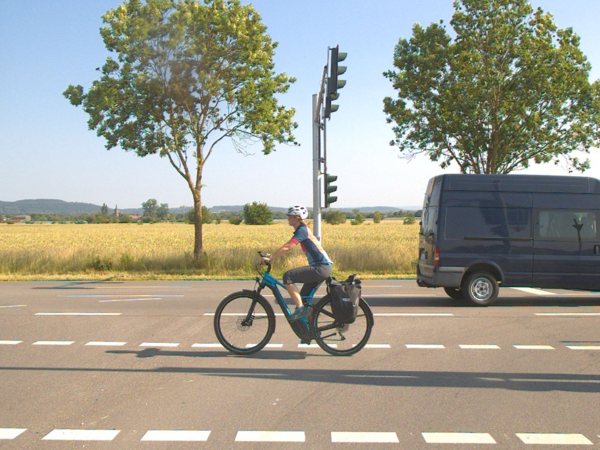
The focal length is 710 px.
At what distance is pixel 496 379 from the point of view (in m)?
7.09

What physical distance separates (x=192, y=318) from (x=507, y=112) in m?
26.9

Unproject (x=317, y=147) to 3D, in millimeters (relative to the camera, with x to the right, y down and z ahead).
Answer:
(613, -2599, 24972)

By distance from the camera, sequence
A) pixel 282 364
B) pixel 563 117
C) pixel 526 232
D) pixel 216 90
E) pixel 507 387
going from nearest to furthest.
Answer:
pixel 507 387
pixel 282 364
pixel 526 232
pixel 216 90
pixel 563 117

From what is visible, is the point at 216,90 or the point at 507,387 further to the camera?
the point at 216,90

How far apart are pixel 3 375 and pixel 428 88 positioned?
27.3 m

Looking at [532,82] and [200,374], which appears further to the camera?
[532,82]

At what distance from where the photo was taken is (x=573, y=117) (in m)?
33.7

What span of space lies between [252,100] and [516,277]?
58.1 feet

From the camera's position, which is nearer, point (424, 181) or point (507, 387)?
point (507, 387)

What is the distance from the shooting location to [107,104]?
2966 centimetres

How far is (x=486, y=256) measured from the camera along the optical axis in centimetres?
1418

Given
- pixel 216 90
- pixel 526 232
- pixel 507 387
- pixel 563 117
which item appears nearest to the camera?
pixel 507 387

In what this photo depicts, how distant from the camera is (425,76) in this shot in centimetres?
3656

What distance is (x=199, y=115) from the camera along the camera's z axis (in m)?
33.6

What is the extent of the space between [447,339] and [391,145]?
26.7 metres

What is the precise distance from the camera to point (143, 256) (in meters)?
33.3

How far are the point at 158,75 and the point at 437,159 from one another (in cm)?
1533

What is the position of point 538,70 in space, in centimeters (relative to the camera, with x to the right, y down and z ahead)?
(1176, -728, 3484)

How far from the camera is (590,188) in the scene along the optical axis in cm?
1446

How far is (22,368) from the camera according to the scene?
7.62m

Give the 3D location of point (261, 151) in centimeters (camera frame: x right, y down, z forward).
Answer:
(-195, -351, 3543)

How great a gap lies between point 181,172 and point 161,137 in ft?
12.2
